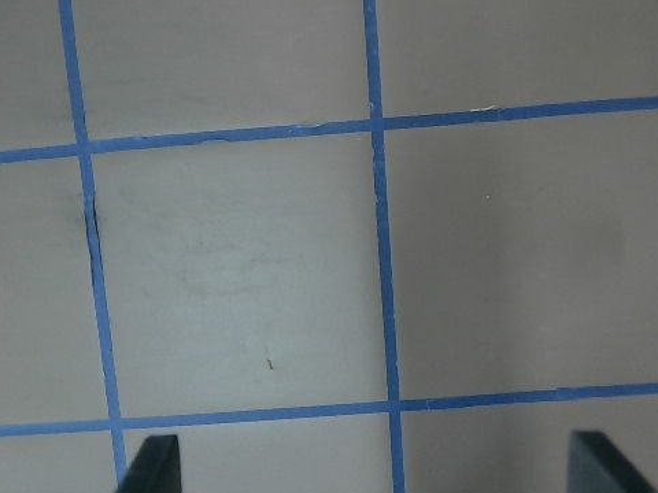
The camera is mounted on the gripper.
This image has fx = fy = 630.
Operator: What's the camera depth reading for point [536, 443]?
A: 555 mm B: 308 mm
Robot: A
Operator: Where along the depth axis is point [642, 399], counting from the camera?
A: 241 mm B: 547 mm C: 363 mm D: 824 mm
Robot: B
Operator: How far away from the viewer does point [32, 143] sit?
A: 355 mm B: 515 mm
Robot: B
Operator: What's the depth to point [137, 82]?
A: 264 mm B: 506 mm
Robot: B
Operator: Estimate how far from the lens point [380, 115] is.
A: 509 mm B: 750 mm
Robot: A
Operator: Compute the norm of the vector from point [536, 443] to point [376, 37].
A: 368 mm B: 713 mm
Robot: A
